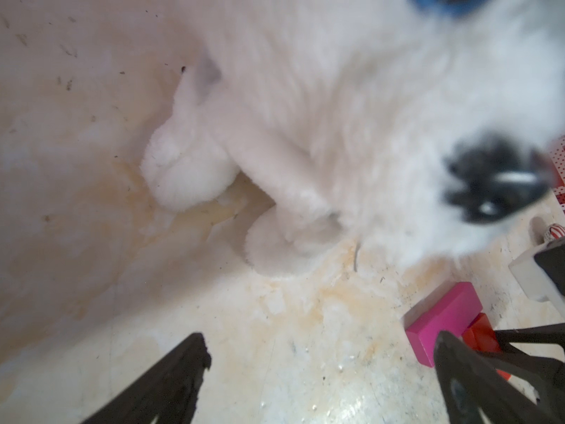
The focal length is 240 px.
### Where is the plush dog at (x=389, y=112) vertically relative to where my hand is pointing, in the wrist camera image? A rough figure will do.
You need 8 centimeters up.

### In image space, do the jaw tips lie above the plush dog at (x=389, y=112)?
No.

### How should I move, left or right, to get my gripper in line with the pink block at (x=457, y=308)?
Looks like right.

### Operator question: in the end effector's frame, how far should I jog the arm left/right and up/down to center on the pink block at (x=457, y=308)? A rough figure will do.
To center the pink block at (x=457, y=308) on the tool axis, the gripper moves 13 centimeters to the right and 9 centimeters down.

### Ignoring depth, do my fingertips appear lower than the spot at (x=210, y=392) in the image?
No.

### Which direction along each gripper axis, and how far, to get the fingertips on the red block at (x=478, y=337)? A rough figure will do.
Using the gripper's own axes, the move from the fingertips to the red block at (x=478, y=337) is 16 centimeters to the right, 12 centimeters down and 9 centimeters forward.

